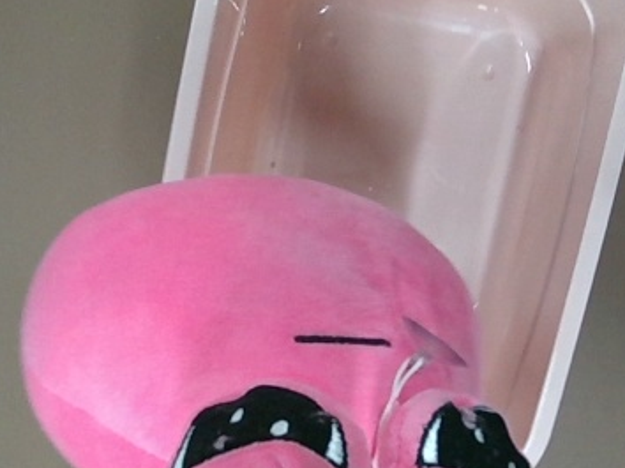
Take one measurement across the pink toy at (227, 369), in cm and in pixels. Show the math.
Physical span ≈ 14.2 cm
Edges: (22, 352), (478, 390)
Span in the image = √((478 − 22)² + (390 − 352)²) = 458 px
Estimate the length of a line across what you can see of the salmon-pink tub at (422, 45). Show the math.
Physical span ≈ 23.6 cm
Edges: (178, 94), (611, 199)
Span in the image = √((611 − 178)² + (199 − 94)²) = 446 px
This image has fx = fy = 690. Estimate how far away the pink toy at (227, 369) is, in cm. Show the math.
Depth = focal length × physical span / span in the image = 690 × 14.2 / 458 = 21.4 cm
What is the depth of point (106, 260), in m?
0.218
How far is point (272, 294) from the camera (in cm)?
20.6
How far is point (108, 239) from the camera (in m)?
0.223
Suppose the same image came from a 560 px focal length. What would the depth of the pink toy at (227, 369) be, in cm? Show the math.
Depth = focal length × physical span / span in the image = 560 × 14.2 / 458 = 17.4 cm
